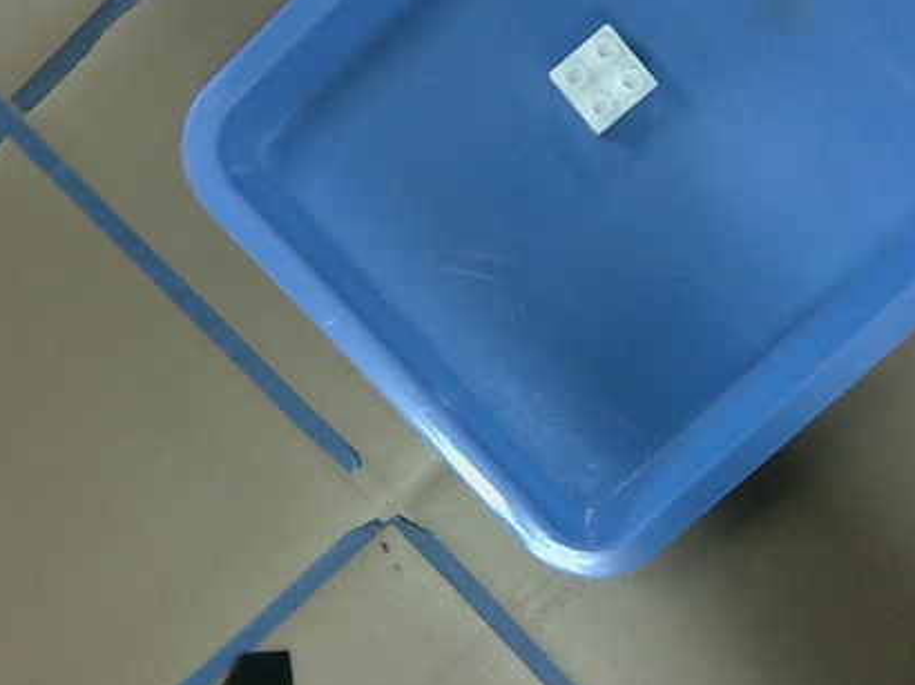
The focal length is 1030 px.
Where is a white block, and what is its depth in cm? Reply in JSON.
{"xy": [601, 79], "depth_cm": 42.0}
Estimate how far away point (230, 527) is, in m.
0.465
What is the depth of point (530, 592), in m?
0.463
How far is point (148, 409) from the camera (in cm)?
46.1
